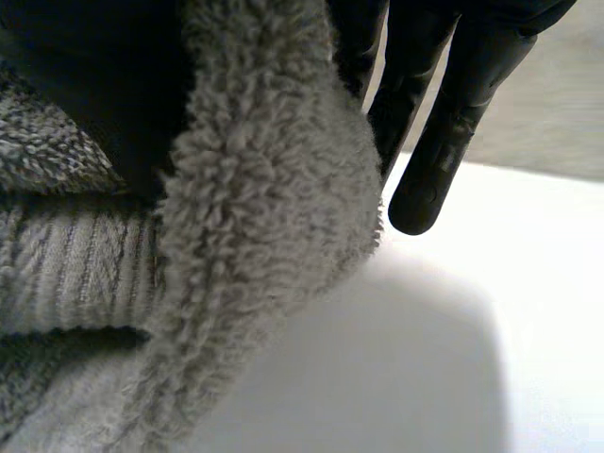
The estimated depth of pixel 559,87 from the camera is 18 in.
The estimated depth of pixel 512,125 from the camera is 19 in.
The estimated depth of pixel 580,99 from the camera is 18 in.
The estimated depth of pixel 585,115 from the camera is 18 in.
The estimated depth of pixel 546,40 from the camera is 18 in.
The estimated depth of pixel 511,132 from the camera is 19 in.
